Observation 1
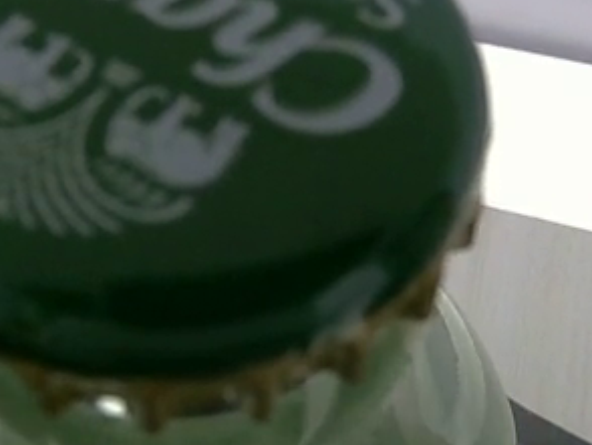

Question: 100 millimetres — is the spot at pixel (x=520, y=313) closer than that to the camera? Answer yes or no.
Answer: No

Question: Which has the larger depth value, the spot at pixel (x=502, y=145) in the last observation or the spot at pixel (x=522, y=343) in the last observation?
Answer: spot at pixel (x=502, y=145) in the last observation

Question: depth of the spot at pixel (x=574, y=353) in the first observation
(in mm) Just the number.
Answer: 209

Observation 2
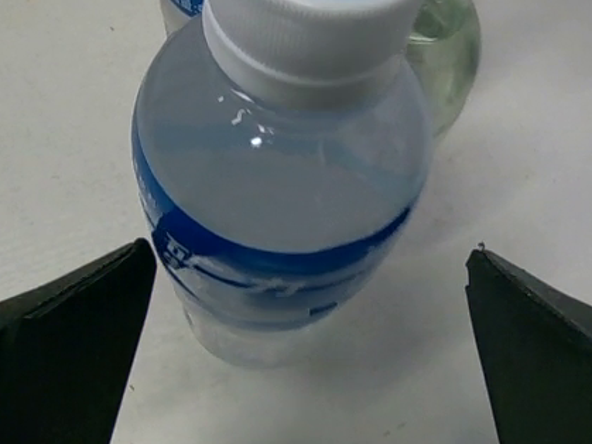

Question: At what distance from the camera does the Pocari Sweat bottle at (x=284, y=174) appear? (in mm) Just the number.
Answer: 90

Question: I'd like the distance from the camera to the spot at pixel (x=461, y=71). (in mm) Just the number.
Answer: 171

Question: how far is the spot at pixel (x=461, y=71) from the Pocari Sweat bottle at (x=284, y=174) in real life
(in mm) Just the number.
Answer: 105

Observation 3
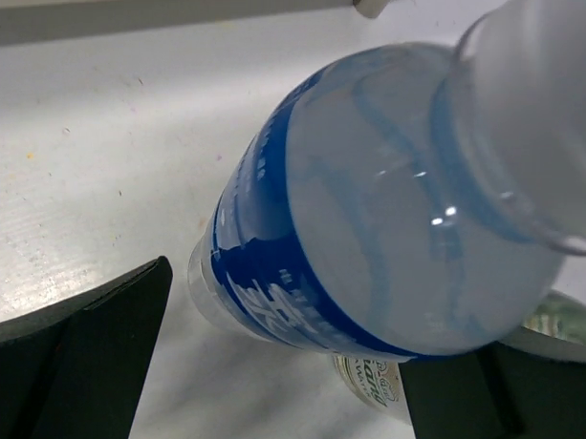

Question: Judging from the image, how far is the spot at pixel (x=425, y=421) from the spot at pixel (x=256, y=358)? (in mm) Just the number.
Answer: 119

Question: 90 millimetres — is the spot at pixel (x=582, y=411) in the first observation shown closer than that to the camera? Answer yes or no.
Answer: No

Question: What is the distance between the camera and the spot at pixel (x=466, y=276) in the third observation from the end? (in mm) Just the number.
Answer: 221

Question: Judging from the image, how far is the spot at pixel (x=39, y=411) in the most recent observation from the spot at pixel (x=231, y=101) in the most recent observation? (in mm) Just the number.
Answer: 198

